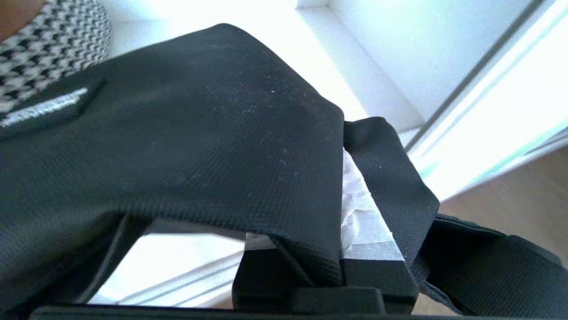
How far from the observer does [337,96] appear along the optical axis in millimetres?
726

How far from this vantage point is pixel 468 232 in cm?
15.0

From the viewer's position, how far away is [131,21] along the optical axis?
27.01 inches

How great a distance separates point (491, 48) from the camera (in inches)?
19.14

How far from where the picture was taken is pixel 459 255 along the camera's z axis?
0.147 m

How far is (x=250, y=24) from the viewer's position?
794mm
